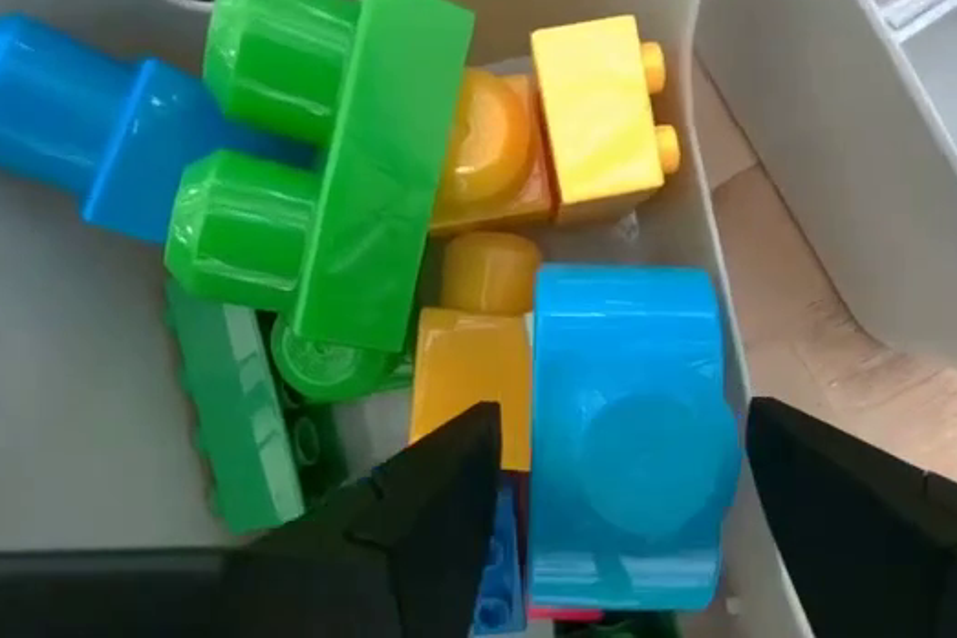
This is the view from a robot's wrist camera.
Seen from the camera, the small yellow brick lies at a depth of 10.7 cm.
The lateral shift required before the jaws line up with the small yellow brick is 0.5 cm to the left.
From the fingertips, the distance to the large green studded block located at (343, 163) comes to 6.5 cm.
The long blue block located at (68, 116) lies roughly 10.9 cm from the fingertips.
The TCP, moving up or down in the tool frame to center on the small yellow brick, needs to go 5.4 cm up.
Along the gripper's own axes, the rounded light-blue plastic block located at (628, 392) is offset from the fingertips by 0.0 cm to the right, 1.0 cm up and 0.9 cm back.
